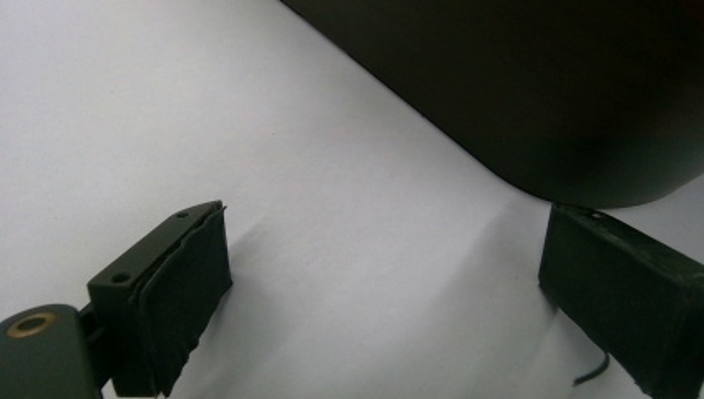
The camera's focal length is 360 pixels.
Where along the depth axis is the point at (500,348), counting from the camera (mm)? 84 mm.
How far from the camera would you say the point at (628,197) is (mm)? 98 mm.
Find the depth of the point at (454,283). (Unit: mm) 98 mm.
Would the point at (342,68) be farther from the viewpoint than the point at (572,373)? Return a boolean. True
